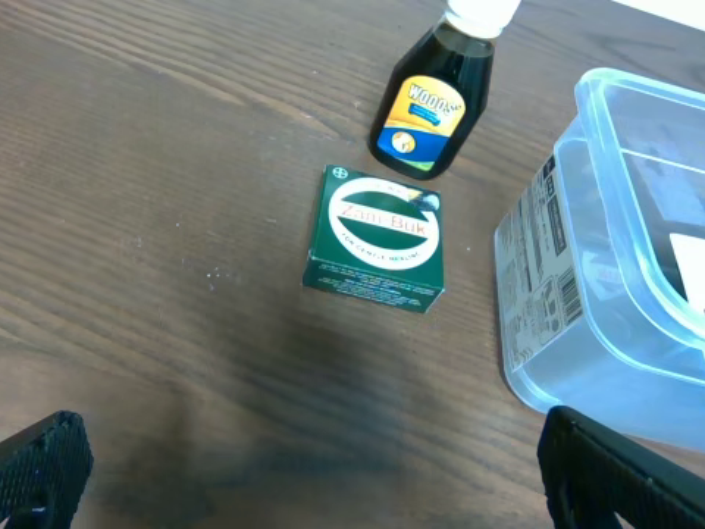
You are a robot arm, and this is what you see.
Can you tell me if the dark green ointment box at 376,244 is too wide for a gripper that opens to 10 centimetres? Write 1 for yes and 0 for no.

0

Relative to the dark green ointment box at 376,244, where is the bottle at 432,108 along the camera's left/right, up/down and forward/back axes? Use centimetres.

Right 3.4 centimetres / up 7.4 centimetres / forward 2.7 centimetres

